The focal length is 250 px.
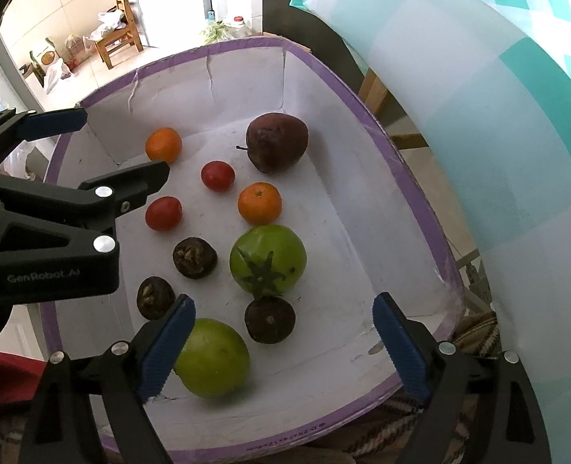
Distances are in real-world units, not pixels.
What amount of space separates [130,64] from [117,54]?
1.179 ft

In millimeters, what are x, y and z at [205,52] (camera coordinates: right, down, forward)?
(-87, -197, 211)

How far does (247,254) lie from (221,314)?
75mm

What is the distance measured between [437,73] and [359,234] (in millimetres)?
172

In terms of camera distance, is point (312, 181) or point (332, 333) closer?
point (332, 333)

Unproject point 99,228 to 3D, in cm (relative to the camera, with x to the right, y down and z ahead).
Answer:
(-6.7, -0.1, 7.2)

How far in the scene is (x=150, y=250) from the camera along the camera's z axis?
0.781ft

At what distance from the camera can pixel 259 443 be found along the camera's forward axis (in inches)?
3.51

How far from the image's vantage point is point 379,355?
154mm

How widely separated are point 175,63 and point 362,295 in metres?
0.316

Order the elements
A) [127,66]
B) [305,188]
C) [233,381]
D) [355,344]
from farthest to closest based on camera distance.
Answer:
[127,66], [305,188], [355,344], [233,381]

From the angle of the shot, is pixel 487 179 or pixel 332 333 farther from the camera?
pixel 332 333

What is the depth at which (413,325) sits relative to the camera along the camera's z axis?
0.083 meters

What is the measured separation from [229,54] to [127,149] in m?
0.176

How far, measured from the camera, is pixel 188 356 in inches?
6.14

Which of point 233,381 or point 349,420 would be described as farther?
point 233,381

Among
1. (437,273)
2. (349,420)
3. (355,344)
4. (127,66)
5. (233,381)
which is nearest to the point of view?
(349,420)

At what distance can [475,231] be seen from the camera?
0.256 feet

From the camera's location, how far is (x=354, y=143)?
19.4 cm

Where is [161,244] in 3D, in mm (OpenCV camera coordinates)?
(-131, 14, 241)

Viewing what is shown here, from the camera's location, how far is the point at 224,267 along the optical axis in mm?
237

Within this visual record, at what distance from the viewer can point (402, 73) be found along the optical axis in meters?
0.093

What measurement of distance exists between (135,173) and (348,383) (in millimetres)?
167
